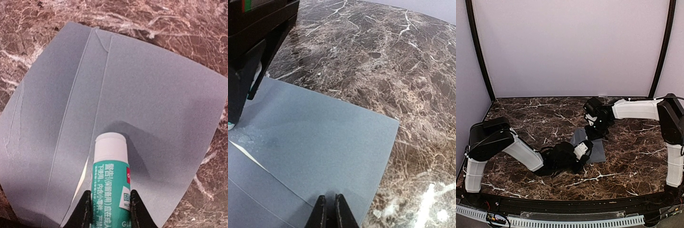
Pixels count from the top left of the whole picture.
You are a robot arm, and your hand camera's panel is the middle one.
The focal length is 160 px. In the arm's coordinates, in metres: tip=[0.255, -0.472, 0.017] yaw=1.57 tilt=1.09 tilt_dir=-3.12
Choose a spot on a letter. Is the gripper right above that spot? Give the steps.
Letter: at (245, 155)
Where the gripper would land: (331, 202)
Gap right in the image ≈ -0.071 m
Gap up in the image ≈ 0.035 m
Image right, in the arm's axes = (cos(yaw), sin(yaw)) = (cos(1.57), sin(1.57)) = (0.001, 1.000)
Image up, in the arm's axes = (-sin(yaw), cos(yaw)) = (-1.000, 0.001)
Move = gap right · image right + gap up · image up = -0.071 · (0.001, 1.000) + 0.035 · (-1.000, 0.001) = (-0.035, -0.071) m
Goal = tip + move = (0.255, -0.472) + (-0.035, -0.071) = (0.220, -0.543) m
Distance to move = √((-0.035)² + (-0.071)²) = 0.079 m
Lined up (within 0.02 m)? 0.079 ≥ 0.02, so no
